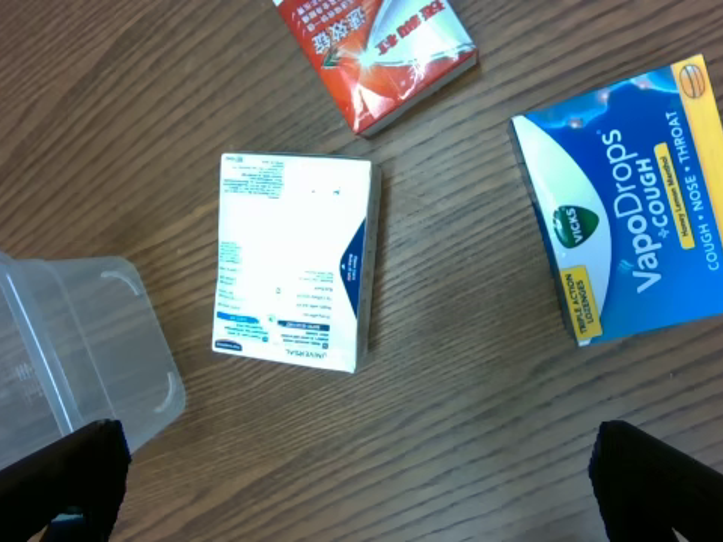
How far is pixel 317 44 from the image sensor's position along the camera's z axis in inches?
9.47

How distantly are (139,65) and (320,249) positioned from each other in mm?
173

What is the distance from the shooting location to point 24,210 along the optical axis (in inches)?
13.07

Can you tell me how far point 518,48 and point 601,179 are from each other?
8.2cm

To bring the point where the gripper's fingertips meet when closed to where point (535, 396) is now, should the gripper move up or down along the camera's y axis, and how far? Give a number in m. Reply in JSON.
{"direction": "down", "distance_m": 0.034}

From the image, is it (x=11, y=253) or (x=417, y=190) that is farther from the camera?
(x=11, y=253)

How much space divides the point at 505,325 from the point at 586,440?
0.245 ft

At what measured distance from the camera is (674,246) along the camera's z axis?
21.7cm

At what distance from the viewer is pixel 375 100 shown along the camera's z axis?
23.8cm

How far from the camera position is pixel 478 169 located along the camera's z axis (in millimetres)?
259

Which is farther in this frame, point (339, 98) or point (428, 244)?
point (428, 244)

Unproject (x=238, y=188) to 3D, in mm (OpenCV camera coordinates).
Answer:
(-64, -43, 252)

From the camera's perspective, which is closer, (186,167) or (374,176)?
(374,176)

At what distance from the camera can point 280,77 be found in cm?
27.9

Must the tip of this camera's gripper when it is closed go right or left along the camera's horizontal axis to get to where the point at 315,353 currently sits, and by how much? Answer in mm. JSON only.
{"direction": "left", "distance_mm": 22}

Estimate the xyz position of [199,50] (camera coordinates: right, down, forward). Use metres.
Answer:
(-0.097, -0.132, 0.288)

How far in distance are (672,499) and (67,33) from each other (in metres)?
0.382

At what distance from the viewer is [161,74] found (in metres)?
0.296

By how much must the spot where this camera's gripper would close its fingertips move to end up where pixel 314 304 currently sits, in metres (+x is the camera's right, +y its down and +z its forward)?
(-0.022, -0.017, 0.157)

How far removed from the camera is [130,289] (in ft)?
0.992

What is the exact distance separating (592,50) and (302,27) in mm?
144

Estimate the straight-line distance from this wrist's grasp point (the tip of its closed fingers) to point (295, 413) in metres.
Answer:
0.217

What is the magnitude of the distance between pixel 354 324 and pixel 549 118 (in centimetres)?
13.4

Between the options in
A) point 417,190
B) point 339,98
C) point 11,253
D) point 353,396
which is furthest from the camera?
point 11,253

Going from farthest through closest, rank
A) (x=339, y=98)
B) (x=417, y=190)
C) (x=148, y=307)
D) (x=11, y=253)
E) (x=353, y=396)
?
(x=11, y=253)
(x=148, y=307)
(x=353, y=396)
(x=417, y=190)
(x=339, y=98)

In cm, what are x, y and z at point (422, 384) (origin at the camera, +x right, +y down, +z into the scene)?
(3.5, 6.5, 28.0)

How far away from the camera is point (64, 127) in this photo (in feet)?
1.040
